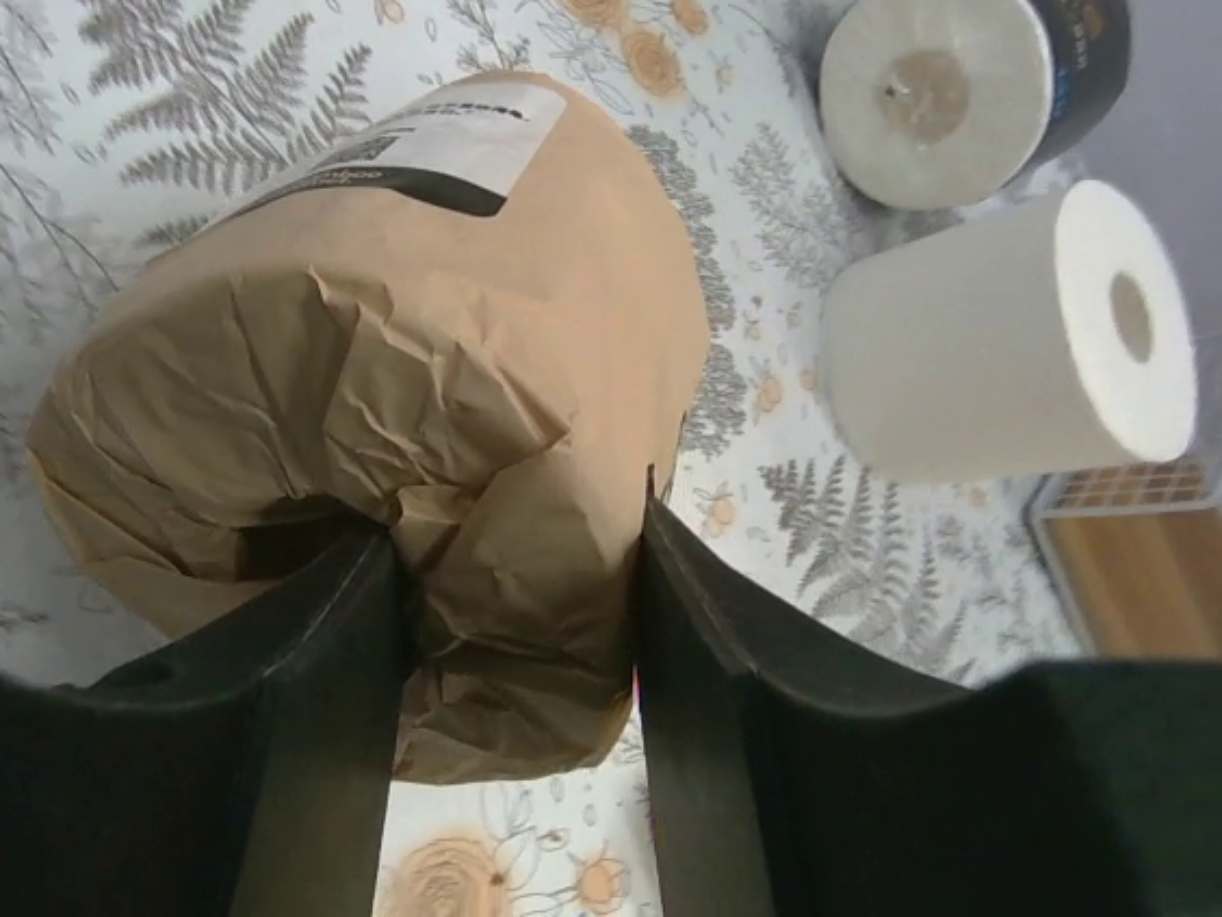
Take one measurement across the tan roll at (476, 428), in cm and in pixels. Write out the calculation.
Real size ≈ 7.7 cm
Opposite edges: (180, 245), (639, 529)
Size in pixels = √((639 - 180)² + (529 - 245)²) = 540 px
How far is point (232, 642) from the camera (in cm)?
8.3
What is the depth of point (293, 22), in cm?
26.0
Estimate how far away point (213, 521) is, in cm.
12.8
